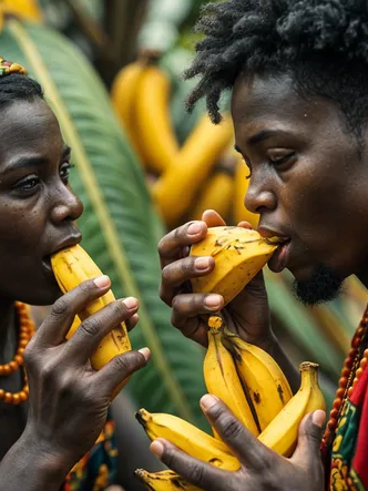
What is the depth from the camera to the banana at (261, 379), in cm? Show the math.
Edges: (224, 328), (265, 427)
Real size across the view ~ 28.9 cm
Size in pixels = sqrt((265 - 224)**2 + (427 - 328)**2) = 107 px
Focal length ~ 890 px
Depth = focal length * real size / size in pixels = 890 * 28.9 / 107 = 240.4 cm
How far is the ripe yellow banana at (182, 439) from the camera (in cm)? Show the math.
Edges: (136, 416), (237, 458)
Real size across the view ~ 26.9 cm
Size in pixels = sqrt((237 - 136)**2 + (458 - 416)**2) = 109 px
Depth = focal length * real size / size in pixels = 890 * 26.9 / 109 = 219.6 cm
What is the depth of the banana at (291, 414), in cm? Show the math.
Edges: (317, 365), (268, 448)
Real size across the view ~ 23.8 cm
Size in pixels = sqrt((317 - 268)**2 + (448 - 365)**2) = 96 px
Depth = focal length * real size / size in pixels = 890 * 23.8 / 96 = 220.6 cm
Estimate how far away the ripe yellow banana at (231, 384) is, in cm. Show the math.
Edges: (214, 316), (255, 435)
Real size across the view ~ 33.2 cm
Size in pixels = sqrt((255 - 214)**2 + (435 - 316)**2) = 126 px
Depth = focal length * real size / size in pixels = 890 * 33.2 / 126 = 234.5 cm
